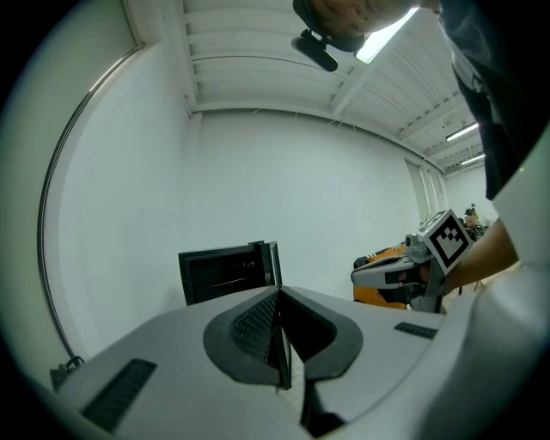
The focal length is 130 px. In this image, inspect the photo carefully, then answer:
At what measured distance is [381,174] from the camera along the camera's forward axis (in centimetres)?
180.6

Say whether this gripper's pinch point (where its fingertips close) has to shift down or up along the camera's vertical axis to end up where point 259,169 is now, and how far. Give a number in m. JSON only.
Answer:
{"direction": "up", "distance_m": 0.606}

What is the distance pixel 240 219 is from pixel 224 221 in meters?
0.156

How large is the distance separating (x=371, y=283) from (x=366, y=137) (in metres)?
2.822

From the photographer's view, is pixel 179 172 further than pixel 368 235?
No

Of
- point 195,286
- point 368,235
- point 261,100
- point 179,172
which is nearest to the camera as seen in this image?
point 195,286

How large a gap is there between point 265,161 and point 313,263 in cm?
128.3

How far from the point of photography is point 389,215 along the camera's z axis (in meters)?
1.727

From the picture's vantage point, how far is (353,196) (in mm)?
1602

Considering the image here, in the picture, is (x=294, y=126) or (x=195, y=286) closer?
(x=195, y=286)

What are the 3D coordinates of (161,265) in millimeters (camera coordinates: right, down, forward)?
(-835, 336, 737)

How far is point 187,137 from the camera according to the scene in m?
1.204

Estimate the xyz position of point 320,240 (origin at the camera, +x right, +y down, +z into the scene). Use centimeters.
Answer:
(50.8, 24.0, 142.3)

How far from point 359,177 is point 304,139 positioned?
97.0cm

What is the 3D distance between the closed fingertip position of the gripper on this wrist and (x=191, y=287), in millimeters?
526

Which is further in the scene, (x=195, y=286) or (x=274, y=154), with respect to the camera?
(x=274, y=154)

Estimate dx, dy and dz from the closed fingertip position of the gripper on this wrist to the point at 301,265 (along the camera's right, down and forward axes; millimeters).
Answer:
(270, 455, 1236)

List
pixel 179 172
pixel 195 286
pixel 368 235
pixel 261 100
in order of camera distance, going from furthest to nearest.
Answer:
pixel 368 235 → pixel 261 100 → pixel 179 172 → pixel 195 286

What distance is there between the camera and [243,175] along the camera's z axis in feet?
4.403

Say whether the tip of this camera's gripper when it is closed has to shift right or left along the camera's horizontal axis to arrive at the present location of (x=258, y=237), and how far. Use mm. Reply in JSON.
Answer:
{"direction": "left", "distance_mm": 183}

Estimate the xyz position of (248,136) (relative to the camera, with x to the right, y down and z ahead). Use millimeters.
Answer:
(-327, -1017, 1413)

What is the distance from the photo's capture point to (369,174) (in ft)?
5.682

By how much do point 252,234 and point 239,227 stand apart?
147 mm

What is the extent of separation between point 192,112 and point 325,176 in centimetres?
192.9

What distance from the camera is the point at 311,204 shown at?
145.4cm

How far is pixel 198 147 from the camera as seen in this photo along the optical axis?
50.17 inches

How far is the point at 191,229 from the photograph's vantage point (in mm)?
1162
